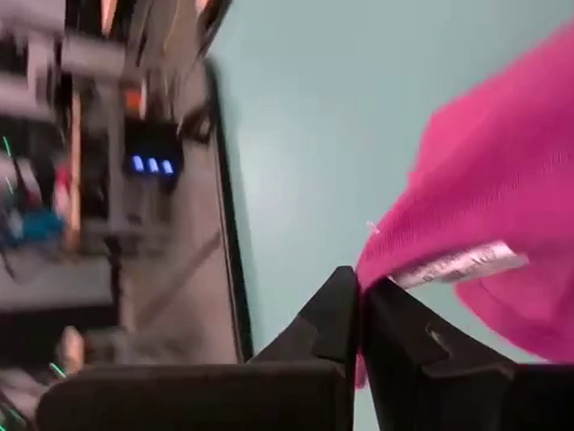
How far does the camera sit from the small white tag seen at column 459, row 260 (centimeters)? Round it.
10
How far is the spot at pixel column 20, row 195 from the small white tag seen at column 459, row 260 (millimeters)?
3822
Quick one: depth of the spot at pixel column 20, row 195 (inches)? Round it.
128
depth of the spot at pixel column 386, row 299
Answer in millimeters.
81
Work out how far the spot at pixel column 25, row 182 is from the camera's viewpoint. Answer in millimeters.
3228
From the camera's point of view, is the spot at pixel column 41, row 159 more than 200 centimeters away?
Yes.
